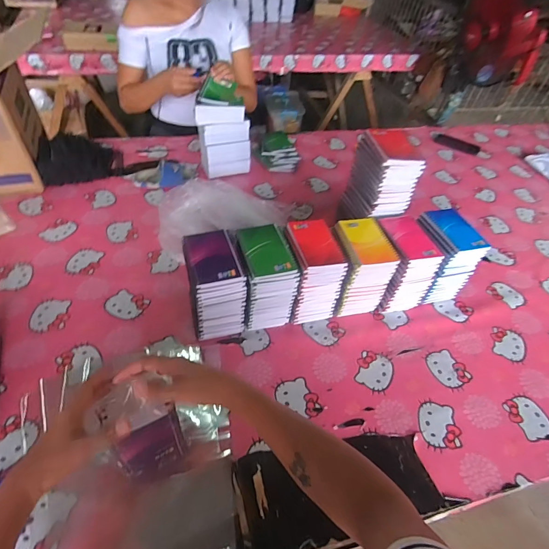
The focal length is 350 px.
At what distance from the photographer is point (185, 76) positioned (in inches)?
40.47

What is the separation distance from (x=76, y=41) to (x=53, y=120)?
530 millimetres

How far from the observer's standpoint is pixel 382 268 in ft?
2.336

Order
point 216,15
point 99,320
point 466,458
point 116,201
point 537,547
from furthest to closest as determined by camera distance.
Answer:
point 537,547 → point 216,15 → point 116,201 → point 99,320 → point 466,458

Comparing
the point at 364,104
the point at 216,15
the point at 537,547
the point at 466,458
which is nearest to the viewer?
the point at 466,458

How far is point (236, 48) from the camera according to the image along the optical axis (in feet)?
3.933

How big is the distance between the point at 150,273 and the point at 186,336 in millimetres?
199

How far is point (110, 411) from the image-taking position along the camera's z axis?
47.8 centimetres

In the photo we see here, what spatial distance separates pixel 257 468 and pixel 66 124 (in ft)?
7.914

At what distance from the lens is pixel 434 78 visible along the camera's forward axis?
90.06 inches

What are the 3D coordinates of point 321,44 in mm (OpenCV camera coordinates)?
(312, -1525, 2361)

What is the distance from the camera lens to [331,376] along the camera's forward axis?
0.687 m

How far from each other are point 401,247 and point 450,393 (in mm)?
299

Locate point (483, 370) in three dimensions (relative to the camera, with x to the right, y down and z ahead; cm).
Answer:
(43.0, 19.7, 73.3)

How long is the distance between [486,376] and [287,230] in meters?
0.502

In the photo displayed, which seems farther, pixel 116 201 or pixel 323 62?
pixel 323 62

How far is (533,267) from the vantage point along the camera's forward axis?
3.238ft

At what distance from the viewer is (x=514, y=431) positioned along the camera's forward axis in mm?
660

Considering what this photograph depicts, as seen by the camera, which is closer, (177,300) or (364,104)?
(177,300)

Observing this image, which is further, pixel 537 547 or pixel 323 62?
pixel 323 62

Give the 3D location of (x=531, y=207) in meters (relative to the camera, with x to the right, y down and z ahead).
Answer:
(0.853, -0.223, 1.192)

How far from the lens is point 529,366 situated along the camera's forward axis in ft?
2.475

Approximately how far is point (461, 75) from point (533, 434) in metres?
2.174
